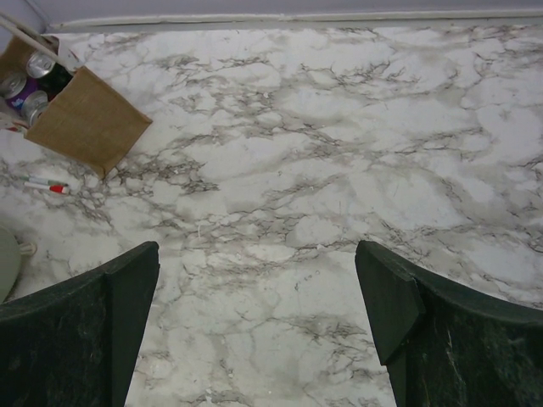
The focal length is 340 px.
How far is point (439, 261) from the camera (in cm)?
44.2
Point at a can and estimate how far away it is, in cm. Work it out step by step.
Position in the image: (52, 76)
Edges: (37, 81), (56, 62)
Size in pixels = sqrt((56 - 37)^2 + (81 - 62)^2) = 27 px
Physical size ≈ 4.3 cm
Depth = focal length * physical size / size in pixels = 340 * 4.3 / 27 = 54.1 cm
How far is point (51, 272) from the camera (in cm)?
58.1
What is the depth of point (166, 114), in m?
0.623
